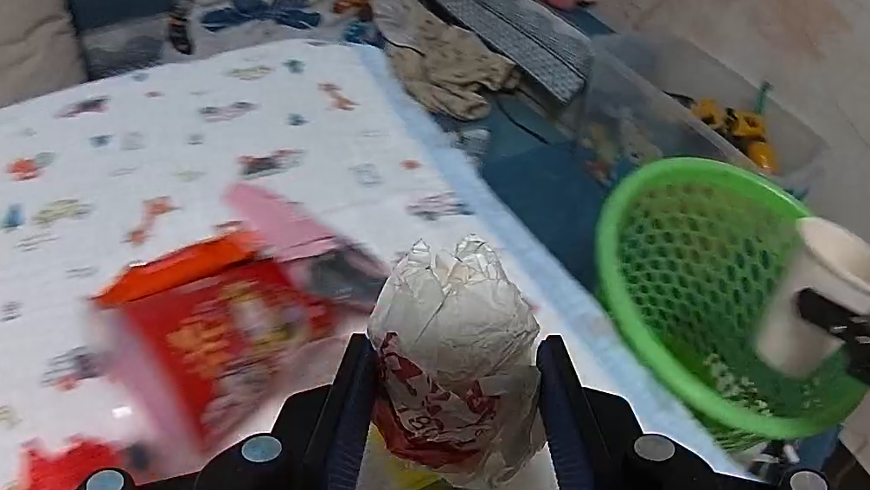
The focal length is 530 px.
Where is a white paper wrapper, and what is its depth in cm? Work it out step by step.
Pixel: (450, 328)
Endpoints: (381, 365), (534, 359)
Apparent span = √((534 - 381)² + (365 - 359)²) = 153 px
Physical span ≈ 3.6 cm
Distance = focal length · physical span / apparent span = 530 · 3.6 / 153 = 12.5 cm
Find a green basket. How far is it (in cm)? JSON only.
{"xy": [695, 238], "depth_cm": 49.9}
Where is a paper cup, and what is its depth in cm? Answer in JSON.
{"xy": [830, 261], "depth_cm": 24.0}
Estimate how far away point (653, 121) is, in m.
0.835
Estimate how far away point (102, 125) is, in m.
0.395
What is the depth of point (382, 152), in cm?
43.9
